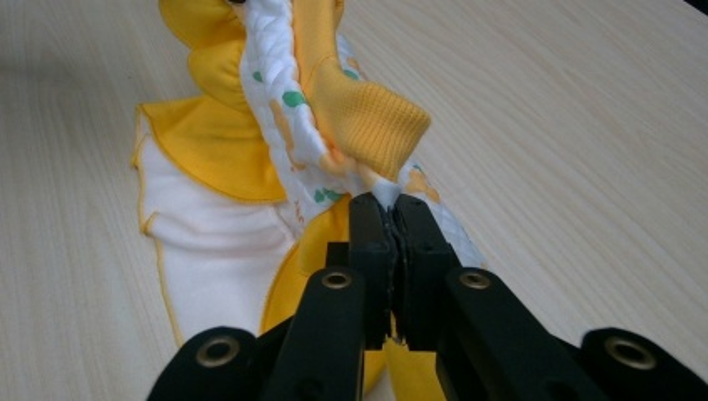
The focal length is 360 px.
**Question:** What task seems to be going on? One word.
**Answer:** Folding

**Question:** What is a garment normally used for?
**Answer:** It is worn to cover the body and keep it warm.

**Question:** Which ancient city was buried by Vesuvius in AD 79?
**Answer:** Pompeii was buried when Mount Vesuvius erupted in AD 79.

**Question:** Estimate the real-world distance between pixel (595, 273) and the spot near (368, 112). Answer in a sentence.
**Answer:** In the real scene, pixel (595, 273) and the spot near (368, 112) are separated by 8.1 inches, point to point.

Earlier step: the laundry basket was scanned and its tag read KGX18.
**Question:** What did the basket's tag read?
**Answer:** It read KGX18.

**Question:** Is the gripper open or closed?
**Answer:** The gripper looks closed, with its jaws pinching the fabric.

